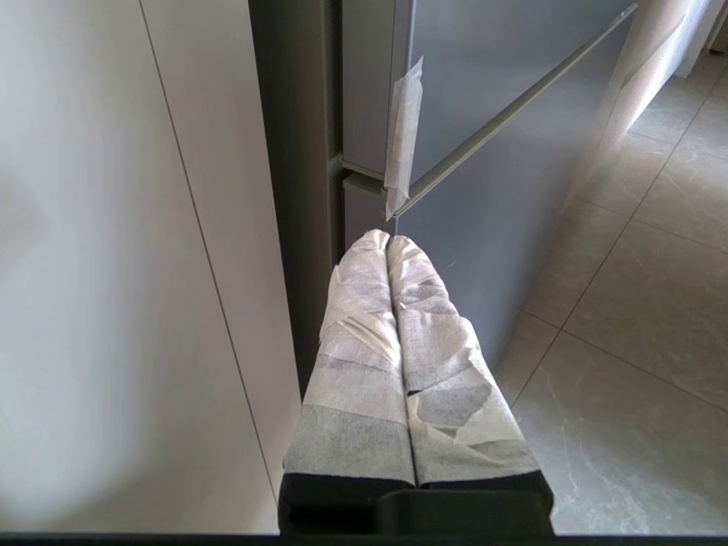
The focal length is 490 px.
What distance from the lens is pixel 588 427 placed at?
1.092 meters

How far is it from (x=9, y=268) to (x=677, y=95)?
2.499m

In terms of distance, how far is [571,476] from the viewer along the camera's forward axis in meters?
1.018

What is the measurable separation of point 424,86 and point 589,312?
117.8cm

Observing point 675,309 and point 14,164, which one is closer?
point 14,164

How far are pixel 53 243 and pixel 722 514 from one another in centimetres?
123.1

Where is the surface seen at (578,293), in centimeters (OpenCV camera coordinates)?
(58.0, 5.7, 135.5)

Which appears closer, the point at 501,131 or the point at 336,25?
the point at 336,25

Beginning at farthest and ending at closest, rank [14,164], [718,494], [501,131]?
[718,494] → [501,131] → [14,164]

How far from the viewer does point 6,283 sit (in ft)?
0.661

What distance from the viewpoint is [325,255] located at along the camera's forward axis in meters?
0.378

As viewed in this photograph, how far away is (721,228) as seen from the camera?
1537mm

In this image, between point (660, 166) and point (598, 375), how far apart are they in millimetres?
967

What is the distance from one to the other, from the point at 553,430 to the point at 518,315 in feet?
0.861

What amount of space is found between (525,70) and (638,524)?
3.036 feet

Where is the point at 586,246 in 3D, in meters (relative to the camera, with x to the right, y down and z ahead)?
(0.655, -0.079, 1.479)

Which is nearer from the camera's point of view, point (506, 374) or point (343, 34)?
point (343, 34)

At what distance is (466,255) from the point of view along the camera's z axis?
53.6 centimetres

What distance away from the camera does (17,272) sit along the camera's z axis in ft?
0.670

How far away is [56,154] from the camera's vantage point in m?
0.201

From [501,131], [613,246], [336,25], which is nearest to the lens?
[336,25]

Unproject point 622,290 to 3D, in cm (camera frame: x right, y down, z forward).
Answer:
(70.2, 4.7, 136.7)

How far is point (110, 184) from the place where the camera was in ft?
0.745
